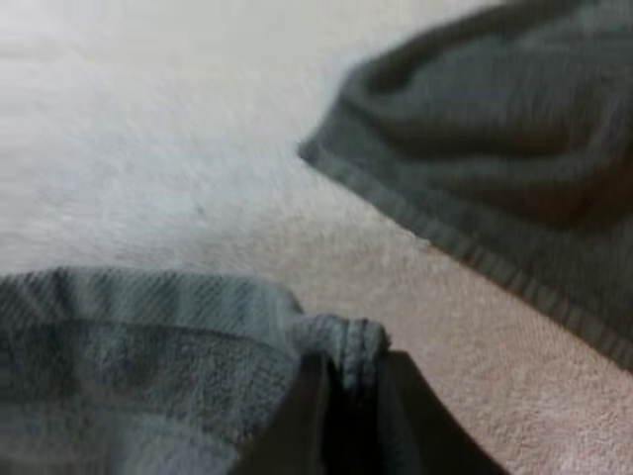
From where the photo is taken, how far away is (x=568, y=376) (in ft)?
0.977

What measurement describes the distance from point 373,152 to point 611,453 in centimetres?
19.3

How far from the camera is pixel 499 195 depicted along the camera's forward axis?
12.23 inches

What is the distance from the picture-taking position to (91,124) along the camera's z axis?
360 mm

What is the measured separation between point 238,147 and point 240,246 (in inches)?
2.33

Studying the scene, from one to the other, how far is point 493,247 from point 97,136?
0.770ft

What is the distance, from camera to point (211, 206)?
1.113 feet

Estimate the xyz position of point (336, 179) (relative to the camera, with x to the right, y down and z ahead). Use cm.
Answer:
(0.7, -3.8, 33.7)

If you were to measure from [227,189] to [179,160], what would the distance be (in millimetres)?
34

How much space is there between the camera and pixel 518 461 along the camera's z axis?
29.1cm

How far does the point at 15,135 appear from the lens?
360mm

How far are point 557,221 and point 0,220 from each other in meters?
0.305

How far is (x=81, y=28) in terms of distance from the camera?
1.250ft

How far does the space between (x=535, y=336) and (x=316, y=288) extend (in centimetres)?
11.4

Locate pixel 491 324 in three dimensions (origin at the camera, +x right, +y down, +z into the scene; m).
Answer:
(0.084, 0.039, 0.305)

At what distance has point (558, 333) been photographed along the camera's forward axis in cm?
30.2

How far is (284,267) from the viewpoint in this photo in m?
0.328

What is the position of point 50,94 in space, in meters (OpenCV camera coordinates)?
(-0.165, -0.092, 0.367)
